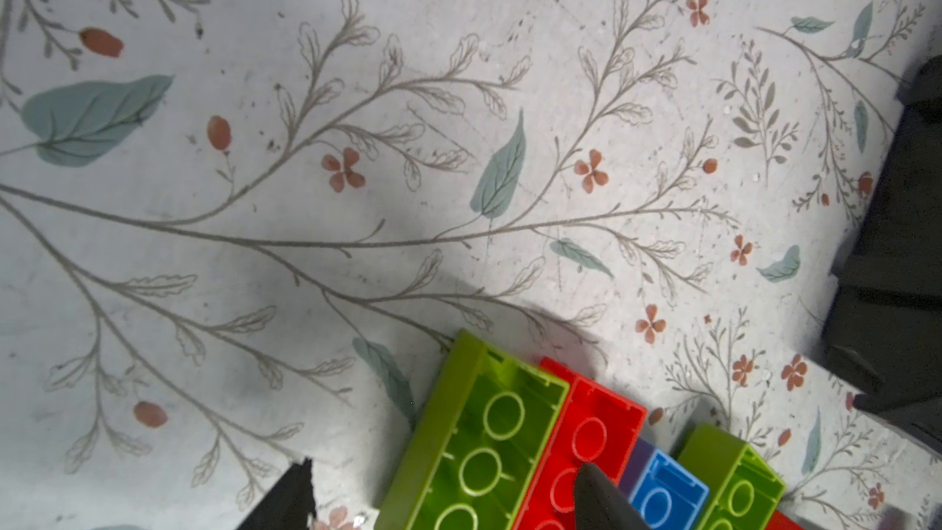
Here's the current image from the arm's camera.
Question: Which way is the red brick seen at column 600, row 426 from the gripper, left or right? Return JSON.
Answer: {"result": "right"}

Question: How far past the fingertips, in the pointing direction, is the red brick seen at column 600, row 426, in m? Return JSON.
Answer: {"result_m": 0.029}

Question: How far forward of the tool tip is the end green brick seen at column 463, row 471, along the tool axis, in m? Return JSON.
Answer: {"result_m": 0.016}

